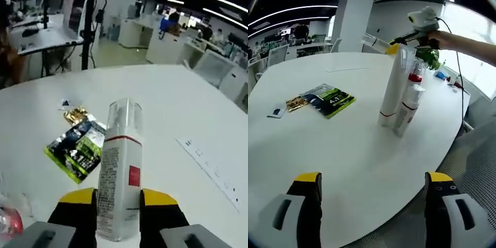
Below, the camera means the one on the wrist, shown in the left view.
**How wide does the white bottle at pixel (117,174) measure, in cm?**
3.2

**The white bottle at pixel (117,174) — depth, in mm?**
103

